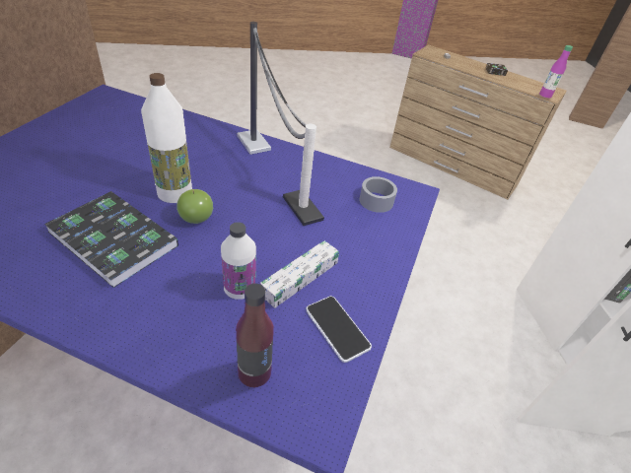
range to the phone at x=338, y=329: 34 inches.
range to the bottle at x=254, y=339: 26 inches.
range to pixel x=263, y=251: 40 inches.
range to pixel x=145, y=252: 37 inches.
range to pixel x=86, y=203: 41 inches.
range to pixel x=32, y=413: 54 inches.
